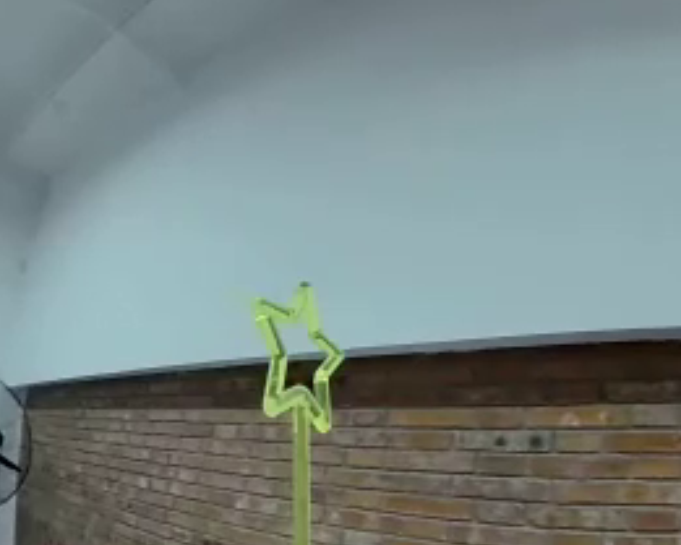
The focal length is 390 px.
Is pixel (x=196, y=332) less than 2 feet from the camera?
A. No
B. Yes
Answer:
A
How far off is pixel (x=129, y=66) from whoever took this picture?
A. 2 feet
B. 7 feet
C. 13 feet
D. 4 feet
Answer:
B
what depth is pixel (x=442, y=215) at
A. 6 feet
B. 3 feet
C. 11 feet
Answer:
B
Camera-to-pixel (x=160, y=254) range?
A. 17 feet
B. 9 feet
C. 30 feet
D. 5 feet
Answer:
D
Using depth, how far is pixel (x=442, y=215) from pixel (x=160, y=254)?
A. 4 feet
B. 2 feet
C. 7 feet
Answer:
A
